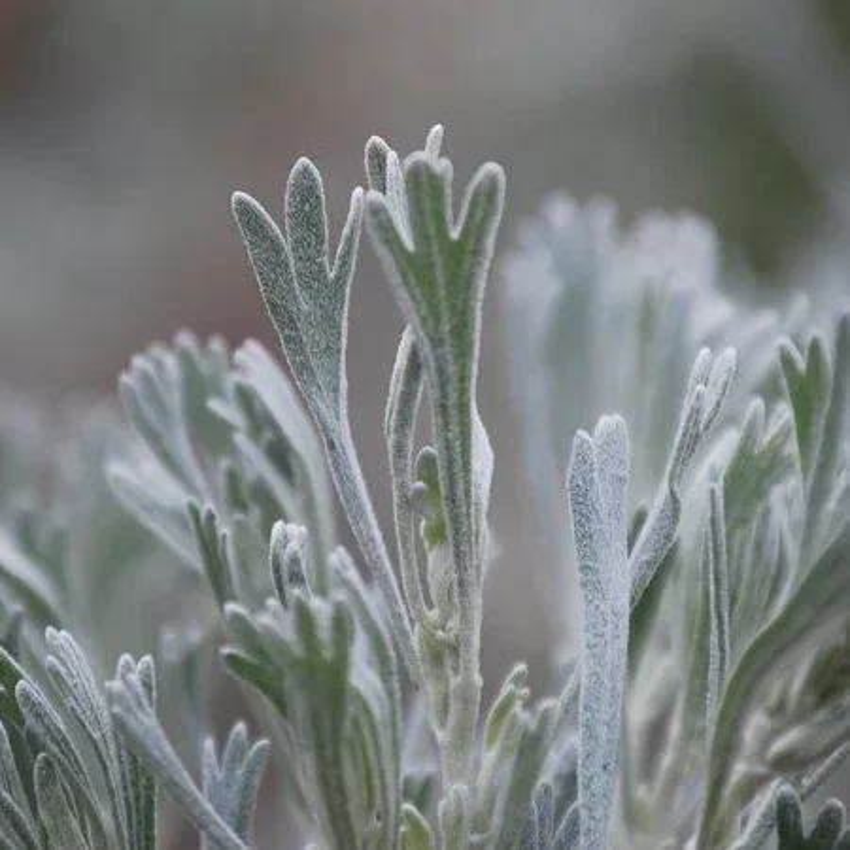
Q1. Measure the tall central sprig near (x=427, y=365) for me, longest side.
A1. 42 mm

